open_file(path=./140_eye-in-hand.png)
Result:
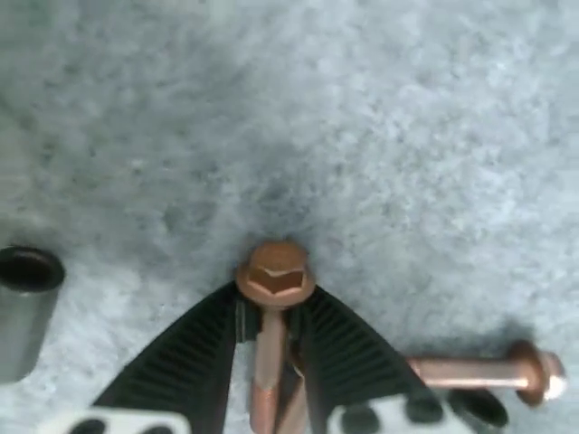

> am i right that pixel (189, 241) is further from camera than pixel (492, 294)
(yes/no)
no
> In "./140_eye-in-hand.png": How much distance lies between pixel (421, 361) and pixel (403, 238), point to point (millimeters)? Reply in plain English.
About 47 mm apart.
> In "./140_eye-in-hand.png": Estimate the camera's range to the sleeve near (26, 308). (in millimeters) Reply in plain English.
I'd estimate 104 mm.
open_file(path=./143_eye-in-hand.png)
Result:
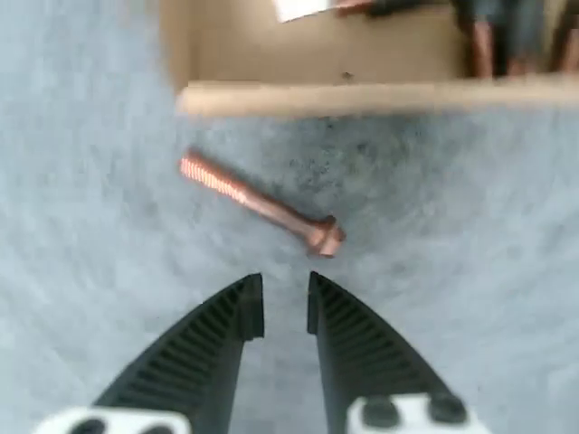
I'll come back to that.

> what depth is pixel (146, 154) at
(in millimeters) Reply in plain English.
That's 141 mm.
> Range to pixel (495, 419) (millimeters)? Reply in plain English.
I'd say 208 mm.
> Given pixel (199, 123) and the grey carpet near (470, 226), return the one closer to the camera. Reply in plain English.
Pixel (199, 123) is nearer.
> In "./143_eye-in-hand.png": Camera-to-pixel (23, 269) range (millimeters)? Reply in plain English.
151 mm from the camera.
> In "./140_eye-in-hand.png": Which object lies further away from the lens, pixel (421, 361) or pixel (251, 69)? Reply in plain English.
Pixel (421, 361) is further away.
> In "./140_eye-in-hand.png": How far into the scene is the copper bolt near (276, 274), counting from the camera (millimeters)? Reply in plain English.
Close to 105 mm.
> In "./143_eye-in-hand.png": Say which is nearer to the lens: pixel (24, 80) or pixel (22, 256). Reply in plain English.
It looks like pixel (24, 80) is nearer.
